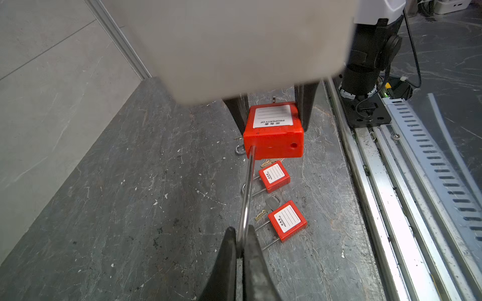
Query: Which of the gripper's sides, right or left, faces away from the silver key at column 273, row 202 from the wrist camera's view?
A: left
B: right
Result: A
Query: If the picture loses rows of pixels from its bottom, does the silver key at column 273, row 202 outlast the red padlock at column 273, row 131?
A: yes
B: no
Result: B
